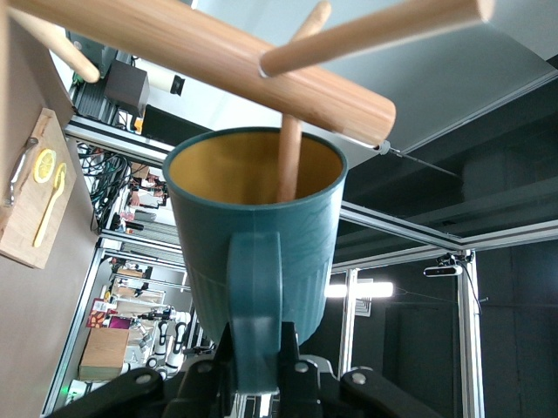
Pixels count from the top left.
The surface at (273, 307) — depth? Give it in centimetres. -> 10.8 centimetres
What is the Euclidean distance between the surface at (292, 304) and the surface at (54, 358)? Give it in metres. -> 1.706 metres
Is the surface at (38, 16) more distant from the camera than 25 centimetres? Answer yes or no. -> No
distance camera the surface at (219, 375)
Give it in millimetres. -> 115 millimetres
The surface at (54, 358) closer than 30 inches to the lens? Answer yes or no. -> No
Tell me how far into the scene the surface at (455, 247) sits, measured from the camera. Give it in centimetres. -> 112.3 centimetres
